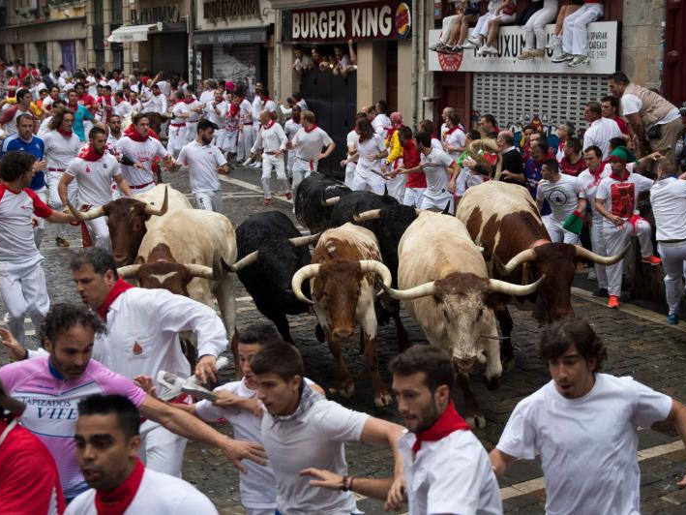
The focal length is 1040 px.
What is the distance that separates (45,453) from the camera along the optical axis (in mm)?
3985

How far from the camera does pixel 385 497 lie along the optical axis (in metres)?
4.17

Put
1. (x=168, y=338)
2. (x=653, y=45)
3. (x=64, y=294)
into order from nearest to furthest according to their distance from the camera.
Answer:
1. (x=168, y=338)
2. (x=64, y=294)
3. (x=653, y=45)

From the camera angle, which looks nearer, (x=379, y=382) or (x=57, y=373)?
(x=57, y=373)

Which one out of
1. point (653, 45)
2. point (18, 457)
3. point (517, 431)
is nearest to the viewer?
point (18, 457)

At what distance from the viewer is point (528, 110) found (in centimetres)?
1925

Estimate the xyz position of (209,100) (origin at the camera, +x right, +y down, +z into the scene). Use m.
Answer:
(-3.71, -4.36, 28.80)

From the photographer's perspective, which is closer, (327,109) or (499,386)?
(499,386)

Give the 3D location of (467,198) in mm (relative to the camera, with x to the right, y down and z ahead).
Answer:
(1405, -659, 11638)

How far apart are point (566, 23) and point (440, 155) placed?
4.41 meters

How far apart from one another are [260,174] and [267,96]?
209 centimetres

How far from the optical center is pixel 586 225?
1341 centimetres

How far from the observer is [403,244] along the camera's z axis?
10141mm

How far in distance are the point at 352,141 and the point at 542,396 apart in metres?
14.1

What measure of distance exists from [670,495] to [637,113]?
8131 millimetres

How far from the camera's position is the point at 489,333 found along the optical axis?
28.1 feet

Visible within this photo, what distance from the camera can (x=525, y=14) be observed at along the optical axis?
18956 mm

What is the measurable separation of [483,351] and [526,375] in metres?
1.58

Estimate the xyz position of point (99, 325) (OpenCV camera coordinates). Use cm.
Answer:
(-117, 33, 499)

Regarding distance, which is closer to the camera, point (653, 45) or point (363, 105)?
point (653, 45)

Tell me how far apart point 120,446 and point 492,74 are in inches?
691

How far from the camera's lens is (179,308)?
20.0 ft

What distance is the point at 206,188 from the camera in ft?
48.9
